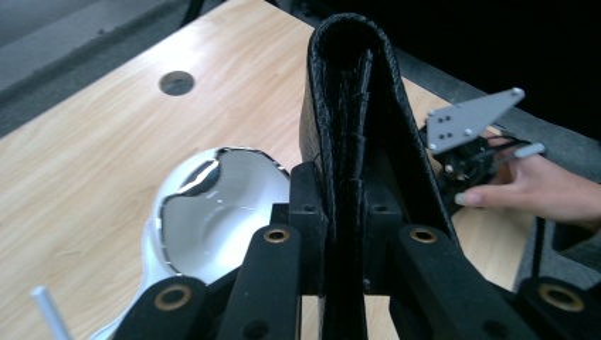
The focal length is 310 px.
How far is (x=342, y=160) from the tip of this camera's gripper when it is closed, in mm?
25

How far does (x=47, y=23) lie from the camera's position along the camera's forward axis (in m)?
1.271

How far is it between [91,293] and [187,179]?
17.4 centimetres

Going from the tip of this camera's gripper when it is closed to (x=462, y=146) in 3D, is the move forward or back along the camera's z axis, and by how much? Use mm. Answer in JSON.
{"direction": "forward", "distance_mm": 186}

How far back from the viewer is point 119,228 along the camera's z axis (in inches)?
13.30

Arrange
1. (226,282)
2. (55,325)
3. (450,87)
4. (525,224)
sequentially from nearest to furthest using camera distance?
(226,282) → (55,325) → (525,224) → (450,87)

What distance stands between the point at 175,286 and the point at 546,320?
0.222 feet

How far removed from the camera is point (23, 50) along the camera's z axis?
1.204 meters

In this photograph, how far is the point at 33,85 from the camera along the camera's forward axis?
1.136 metres

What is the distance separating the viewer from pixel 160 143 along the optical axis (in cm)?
39.6

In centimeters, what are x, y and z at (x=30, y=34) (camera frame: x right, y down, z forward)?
(-110.0, -55.2, 124.4)

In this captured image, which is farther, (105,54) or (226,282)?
(105,54)

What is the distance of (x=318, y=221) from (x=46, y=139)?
444 mm

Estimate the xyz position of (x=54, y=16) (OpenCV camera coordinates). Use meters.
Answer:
(-1.024, -0.641, 1.271)

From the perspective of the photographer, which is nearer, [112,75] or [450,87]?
[112,75]

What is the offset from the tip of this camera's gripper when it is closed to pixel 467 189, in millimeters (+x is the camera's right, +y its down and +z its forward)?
(164, 12, 207)

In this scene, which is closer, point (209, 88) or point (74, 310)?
point (74, 310)

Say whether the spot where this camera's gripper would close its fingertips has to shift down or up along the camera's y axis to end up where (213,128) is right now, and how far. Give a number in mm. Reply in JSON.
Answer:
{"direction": "up", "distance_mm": 65}

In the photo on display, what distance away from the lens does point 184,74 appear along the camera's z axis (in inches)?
18.08

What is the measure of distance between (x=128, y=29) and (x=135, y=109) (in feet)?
3.897

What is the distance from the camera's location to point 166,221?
247 mm

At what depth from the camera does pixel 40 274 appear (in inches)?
12.08

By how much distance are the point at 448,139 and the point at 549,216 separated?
0.138m

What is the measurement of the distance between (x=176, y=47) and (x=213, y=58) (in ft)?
0.206

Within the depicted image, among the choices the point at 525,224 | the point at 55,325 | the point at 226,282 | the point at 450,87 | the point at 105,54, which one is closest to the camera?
the point at 226,282

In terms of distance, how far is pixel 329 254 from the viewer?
0.085 meters

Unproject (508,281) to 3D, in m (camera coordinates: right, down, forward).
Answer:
(0.244, 0.131, 0.359)
